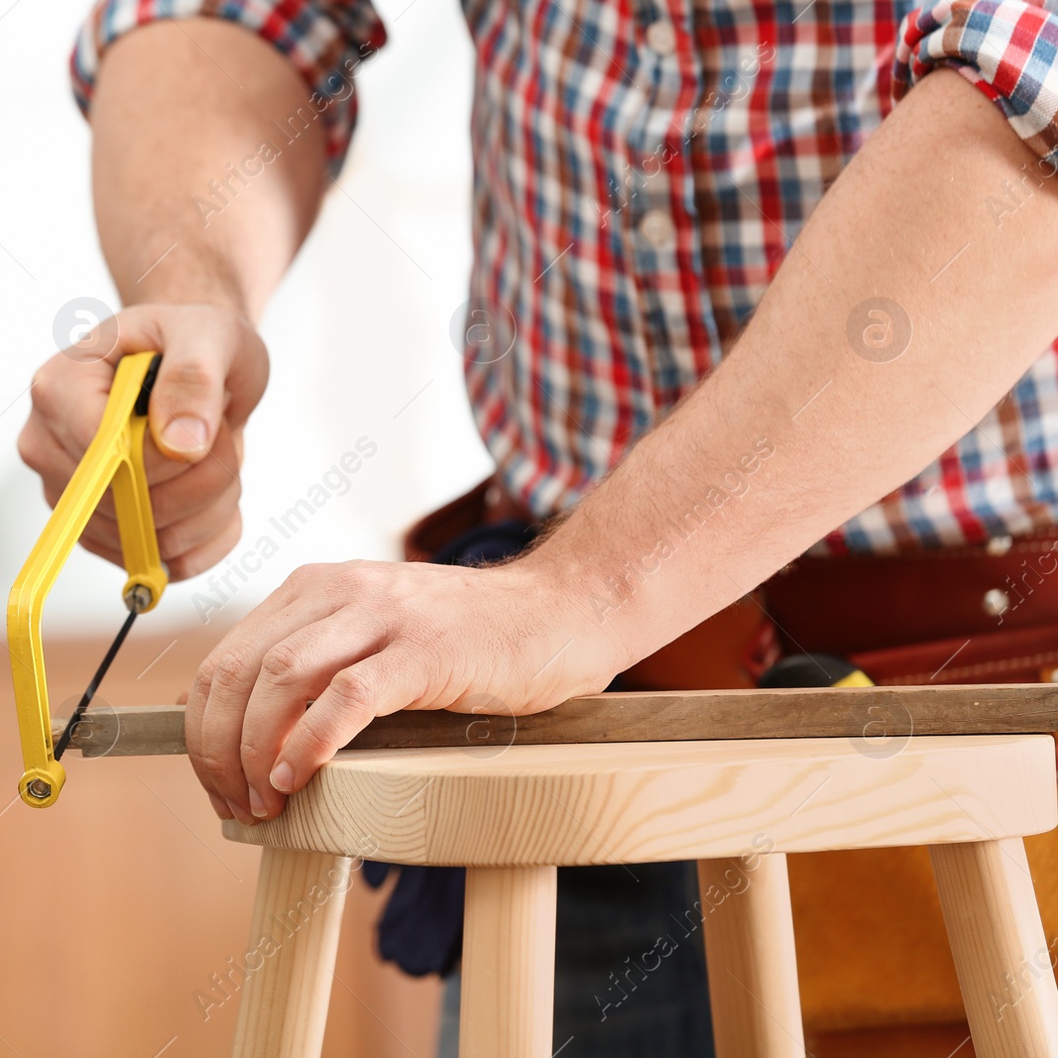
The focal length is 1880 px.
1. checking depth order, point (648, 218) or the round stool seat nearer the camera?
the round stool seat
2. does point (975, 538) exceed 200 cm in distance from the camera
no
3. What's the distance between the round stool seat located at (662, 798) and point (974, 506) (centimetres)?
37.5 cm
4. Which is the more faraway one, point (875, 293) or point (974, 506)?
point (974, 506)
